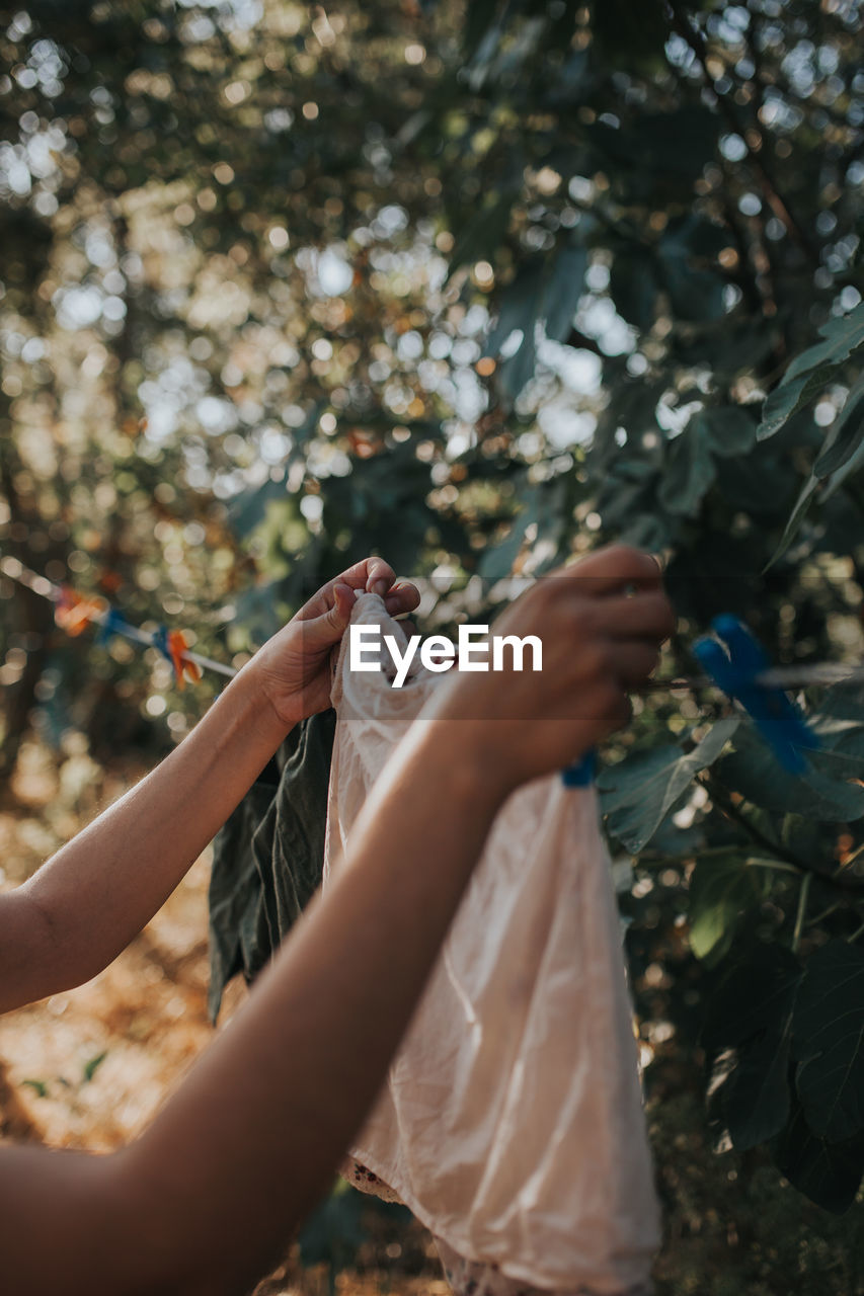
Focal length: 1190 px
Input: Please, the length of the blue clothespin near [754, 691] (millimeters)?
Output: about 71 mm
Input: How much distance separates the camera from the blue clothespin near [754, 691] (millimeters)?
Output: about 478 mm
